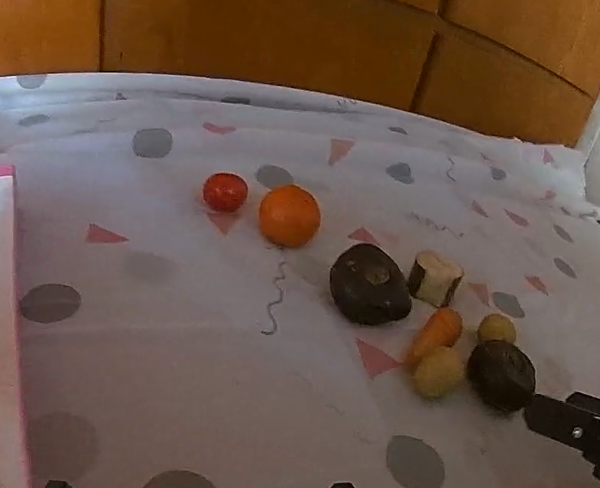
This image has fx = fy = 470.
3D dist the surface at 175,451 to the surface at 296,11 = 0.478 meters
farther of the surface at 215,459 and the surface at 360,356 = The surface at 360,356
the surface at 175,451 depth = 0.155 meters
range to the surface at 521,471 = 0.198 meters
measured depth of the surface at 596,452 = 0.168 meters
